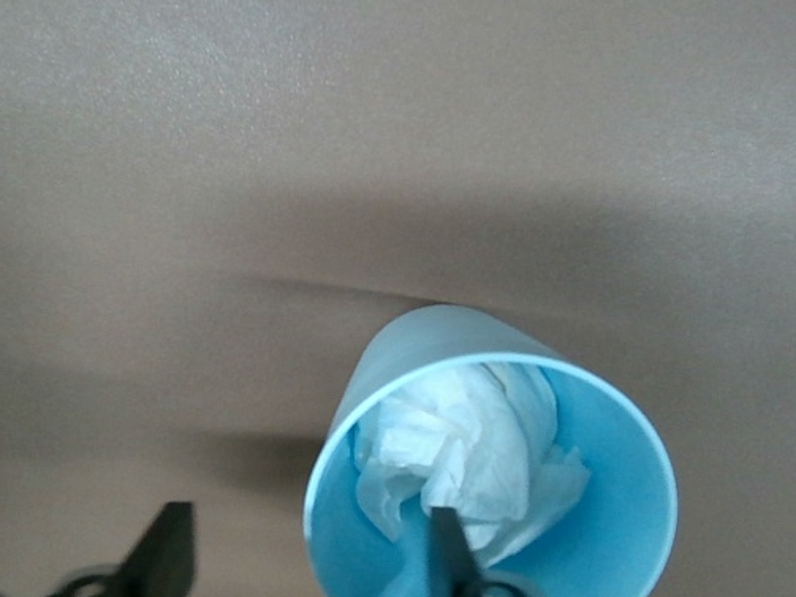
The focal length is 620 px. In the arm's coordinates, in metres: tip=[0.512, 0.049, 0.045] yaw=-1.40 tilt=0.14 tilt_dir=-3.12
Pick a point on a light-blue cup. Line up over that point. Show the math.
Light-blue cup: at (605, 553)
Where the gripper would land: (320, 476)
Gap right in the picture ≈ 0.071 m
Gap up in the picture ≈ 0.012 m, after correcting for the viewing angle (in raw pixels, the point is below the landing spot)
Picture right, in the arm's axes = (cos(yaw), sin(yaw)) = (cos(-1.40), sin(-1.40)) = (0.170, -0.985)
Picture up, in the arm's axes = (-sin(yaw), cos(yaw)) = (0.985, 0.170)
Move = gap right × picture right + gap up × picture up = 0.071 × (0.170, -0.985) + 0.012 × (0.985, 0.170) = (0.024, -0.068) m
Target = tip + move = (0.512, 0.049) + (0.024, -0.068) = (0.536, -0.019) m
Length of the move = √(0.024² + (-0.068)²) = 0.072 m
Lined up before the move (within 0.02 m)? 0.072 ≥ 0.02, so no
